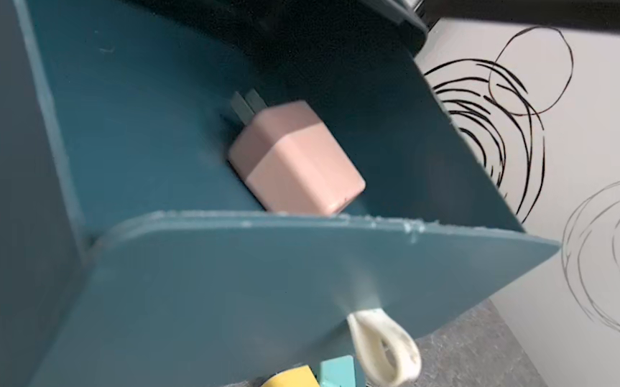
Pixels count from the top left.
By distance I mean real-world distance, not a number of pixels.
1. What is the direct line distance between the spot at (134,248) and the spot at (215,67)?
19.1 cm
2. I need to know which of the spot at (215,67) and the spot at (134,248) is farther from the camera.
the spot at (215,67)
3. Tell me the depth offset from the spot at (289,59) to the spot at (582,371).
37.7 cm
